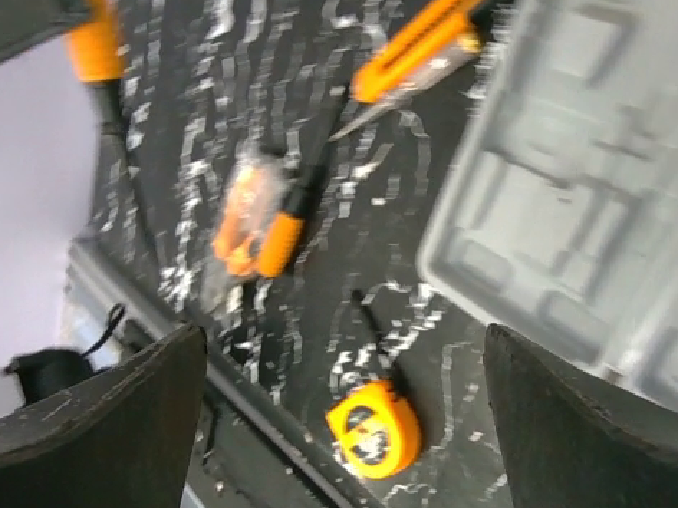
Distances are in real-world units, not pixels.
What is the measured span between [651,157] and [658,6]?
0.230 feet

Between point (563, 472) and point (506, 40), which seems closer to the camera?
point (563, 472)

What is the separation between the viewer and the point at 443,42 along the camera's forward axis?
329 mm

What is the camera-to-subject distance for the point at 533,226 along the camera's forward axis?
0.290 m

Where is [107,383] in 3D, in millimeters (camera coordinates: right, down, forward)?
(-42, 24, 102)

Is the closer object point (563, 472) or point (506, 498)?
point (563, 472)

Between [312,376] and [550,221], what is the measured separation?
23.3 centimetres

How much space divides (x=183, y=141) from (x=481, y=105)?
35.3 centimetres

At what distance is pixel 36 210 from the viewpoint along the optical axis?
0.751 meters

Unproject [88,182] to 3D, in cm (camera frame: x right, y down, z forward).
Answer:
(-34.0, -9.6, 77.1)

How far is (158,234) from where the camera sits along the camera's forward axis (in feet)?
2.016

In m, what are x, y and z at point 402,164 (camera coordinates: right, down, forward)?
(0.042, -0.059, 0.369)

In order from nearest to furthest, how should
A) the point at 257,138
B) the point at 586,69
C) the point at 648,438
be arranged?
the point at 648,438, the point at 586,69, the point at 257,138

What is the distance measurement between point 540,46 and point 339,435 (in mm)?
276

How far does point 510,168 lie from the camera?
0.302m

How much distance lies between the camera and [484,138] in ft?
1.011

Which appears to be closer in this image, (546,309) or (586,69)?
(586,69)

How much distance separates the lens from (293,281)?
45.3 cm

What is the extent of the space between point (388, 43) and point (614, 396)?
0.326 meters

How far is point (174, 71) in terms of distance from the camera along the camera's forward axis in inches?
22.68

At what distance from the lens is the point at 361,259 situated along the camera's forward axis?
39.9cm

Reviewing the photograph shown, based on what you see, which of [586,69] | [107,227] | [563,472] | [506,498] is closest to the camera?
[563,472]

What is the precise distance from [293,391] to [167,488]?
1.140 feet
